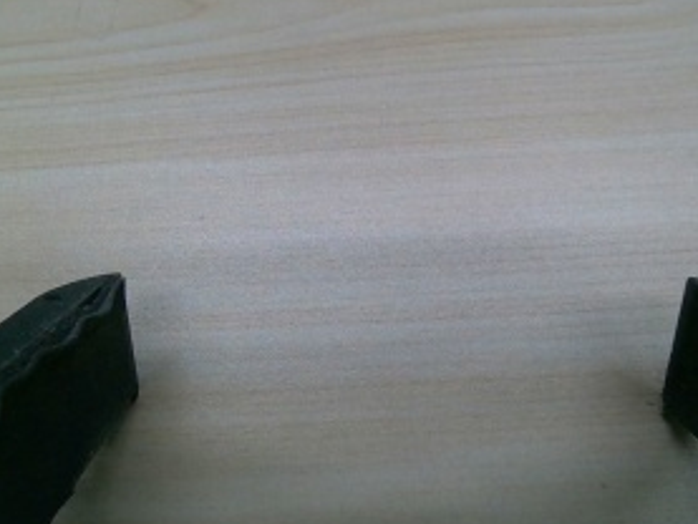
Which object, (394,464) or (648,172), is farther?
(648,172)

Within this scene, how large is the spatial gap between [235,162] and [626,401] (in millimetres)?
89

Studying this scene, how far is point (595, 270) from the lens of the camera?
0.10 m

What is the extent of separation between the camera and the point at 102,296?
0.08m

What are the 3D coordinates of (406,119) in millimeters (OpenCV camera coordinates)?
(13, -32, 123)

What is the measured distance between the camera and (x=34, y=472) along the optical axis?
0.06 meters

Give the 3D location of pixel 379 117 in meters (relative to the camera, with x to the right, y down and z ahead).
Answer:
(0.007, -0.032, 0.123)

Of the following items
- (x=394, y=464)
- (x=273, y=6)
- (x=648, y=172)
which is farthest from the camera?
(x=273, y=6)

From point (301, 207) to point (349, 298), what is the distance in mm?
22

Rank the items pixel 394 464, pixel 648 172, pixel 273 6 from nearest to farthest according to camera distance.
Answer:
pixel 394 464
pixel 648 172
pixel 273 6

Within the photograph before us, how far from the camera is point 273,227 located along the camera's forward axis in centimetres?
11.0

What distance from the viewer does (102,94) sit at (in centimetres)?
12.7

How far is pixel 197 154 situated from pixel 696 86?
11.6 centimetres

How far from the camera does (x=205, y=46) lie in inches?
5.28

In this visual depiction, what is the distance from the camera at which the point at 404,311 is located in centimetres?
10.2

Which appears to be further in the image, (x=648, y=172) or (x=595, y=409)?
(x=648, y=172)

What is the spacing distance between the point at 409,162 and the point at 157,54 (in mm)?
68

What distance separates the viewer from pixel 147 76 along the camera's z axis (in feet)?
0.42

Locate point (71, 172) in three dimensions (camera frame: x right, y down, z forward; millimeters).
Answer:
(-59, -19, 117)

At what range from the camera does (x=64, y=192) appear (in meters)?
0.12

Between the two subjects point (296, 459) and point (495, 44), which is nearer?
point (296, 459)

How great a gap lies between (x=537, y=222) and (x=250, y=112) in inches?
2.65
